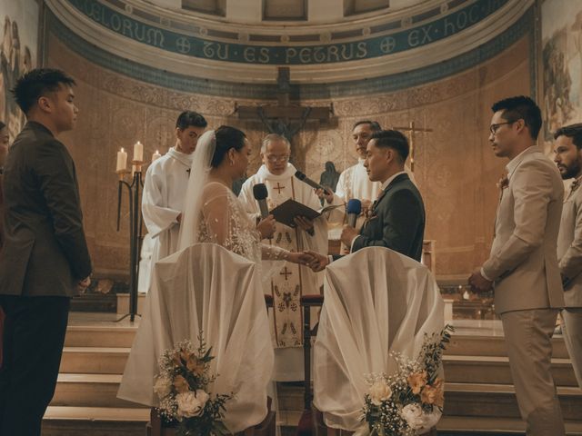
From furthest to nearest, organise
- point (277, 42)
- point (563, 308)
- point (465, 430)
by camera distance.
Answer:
point (277, 42) → point (465, 430) → point (563, 308)

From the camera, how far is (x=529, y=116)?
3.62 metres

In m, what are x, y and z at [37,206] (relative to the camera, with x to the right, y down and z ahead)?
(-1.06, -0.05, 2.97)

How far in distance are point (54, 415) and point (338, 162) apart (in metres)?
7.28

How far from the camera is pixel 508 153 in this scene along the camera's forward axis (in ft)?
12.0

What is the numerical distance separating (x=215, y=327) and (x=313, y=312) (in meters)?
2.33

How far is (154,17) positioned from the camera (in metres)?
10.3

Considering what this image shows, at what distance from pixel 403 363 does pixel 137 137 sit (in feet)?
25.4

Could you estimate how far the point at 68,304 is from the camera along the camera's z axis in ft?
9.96

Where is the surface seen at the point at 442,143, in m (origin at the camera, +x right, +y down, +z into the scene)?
(2.11, -1.05, 9.86)

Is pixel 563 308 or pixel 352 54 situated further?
pixel 352 54

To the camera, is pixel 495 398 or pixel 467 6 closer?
pixel 495 398

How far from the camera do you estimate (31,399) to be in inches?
112

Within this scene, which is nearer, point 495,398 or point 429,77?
point 495,398

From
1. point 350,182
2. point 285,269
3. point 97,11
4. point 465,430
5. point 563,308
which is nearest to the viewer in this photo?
point 563,308

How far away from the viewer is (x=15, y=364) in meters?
2.86

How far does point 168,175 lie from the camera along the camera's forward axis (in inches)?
210

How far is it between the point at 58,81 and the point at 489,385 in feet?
10.8

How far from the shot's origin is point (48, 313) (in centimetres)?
292

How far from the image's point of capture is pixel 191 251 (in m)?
3.16

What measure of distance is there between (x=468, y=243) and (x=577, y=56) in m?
3.00

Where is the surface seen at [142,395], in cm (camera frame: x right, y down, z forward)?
(-64, 77, 305)

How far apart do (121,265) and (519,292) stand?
6909mm
